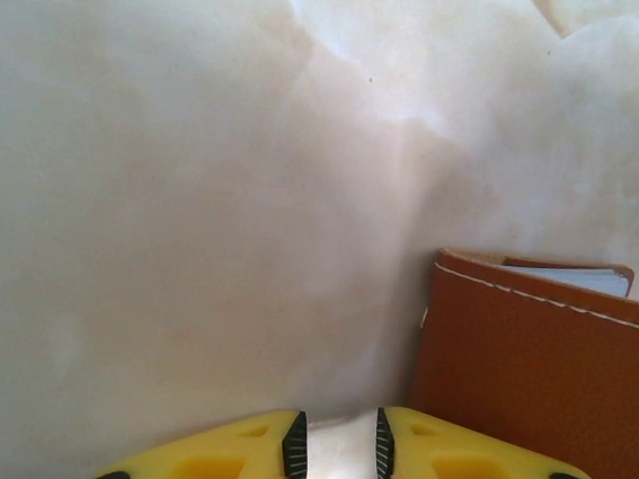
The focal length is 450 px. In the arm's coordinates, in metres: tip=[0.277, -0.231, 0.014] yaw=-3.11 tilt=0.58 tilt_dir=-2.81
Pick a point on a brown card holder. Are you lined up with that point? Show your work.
Brown card holder: at (587, 379)
Where the gripper would land: (333, 420)
Offset right in the image ~ 0.027 m
Offset up in the image ~ 0.021 m
Image right, in the arm's axes = (cos(yaw), sin(yaw)) = (cos(-3.11), sin(-3.11)) = (-1.000, -0.032)
Image up, in the arm's axes = (-sin(yaw), cos(yaw)) = (0.032, -1.000)
Move = offset right * image right + offset up * image up = 0.027 * (-1.000, -0.032) + 0.021 * (0.032, -1.000) = (-0.026, -0.022) m
Target = tip + move = (0.277, -0.231) + (-0.026, -0.022) = (0.251, -0.253) m
Length of the move = sqrt((-0.026)**2 + (-0.022)**2) = 0.034 m
Lined up (within 0.02 m)? 0.034 >= 0.02, so no
